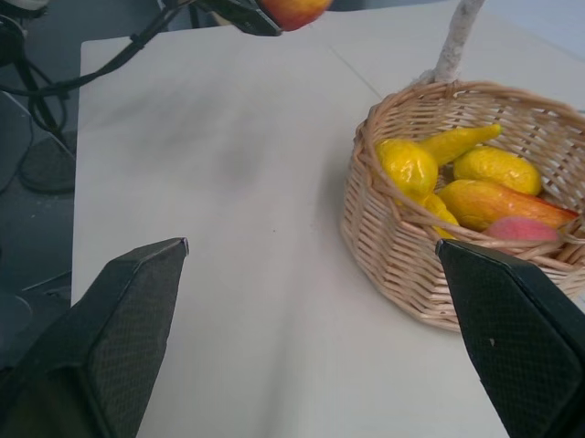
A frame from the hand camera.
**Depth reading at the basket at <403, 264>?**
9.7 inches

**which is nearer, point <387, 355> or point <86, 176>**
Point <387, 355>

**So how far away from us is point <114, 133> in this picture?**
16.6 inches

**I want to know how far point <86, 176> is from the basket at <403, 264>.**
12.8 inches

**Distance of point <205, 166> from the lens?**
15.1 inches

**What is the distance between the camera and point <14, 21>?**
11.8 inches

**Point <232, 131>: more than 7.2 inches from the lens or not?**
Yes

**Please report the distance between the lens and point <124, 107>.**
18.0 inches

